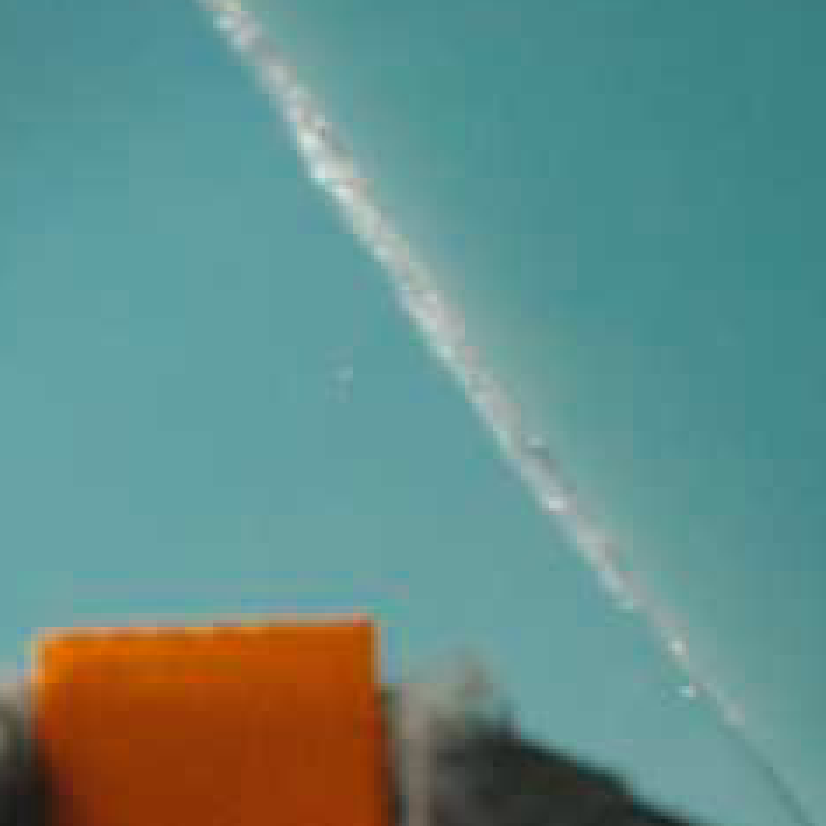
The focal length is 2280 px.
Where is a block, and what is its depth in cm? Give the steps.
Location: (211, 792)
Opposite edges: (49, 807), (388, 790)
Span in pixels = sqrt((388 - 49)**2 + (807 - 790)**2) = 339 px
True span ~ 2.3 cm
Distance = focal length * true span / span in pixels = 2280 * 2.3 / 339 = 15.5 cm
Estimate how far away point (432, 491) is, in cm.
33.2
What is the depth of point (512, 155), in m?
0.328
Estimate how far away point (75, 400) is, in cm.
32.9
